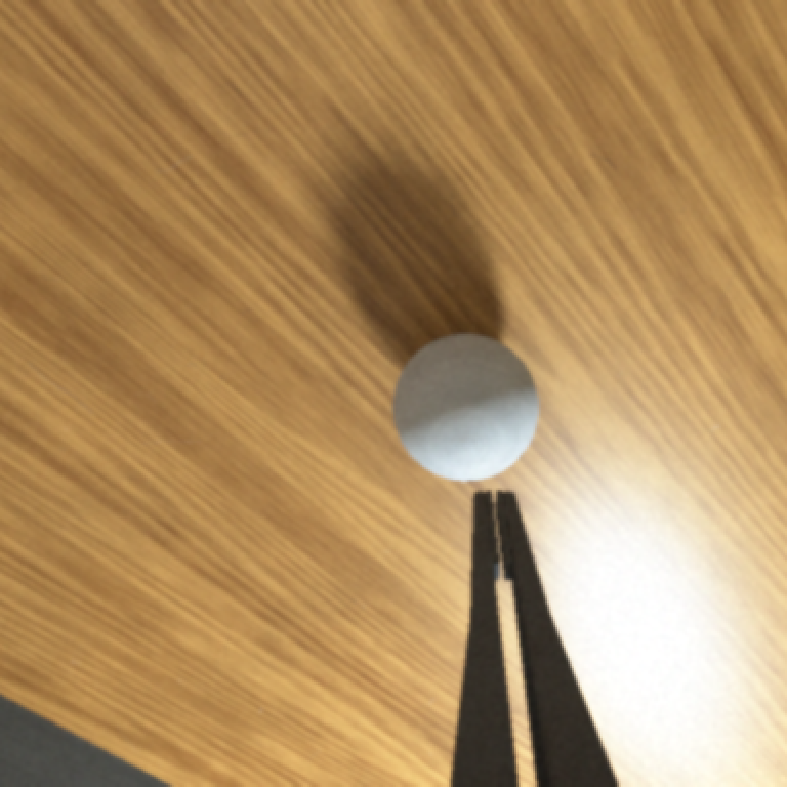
**Which direction, up or down in its own view, must the hand go to point right at pixel column 724, row 765?**
down

**What's the depth to the ball?**
198 mm

**offset fingertips→pixel column 328, row 552, gripper frame, all three axes**
72 mm to the left, 120 mm down and 97 mm forward

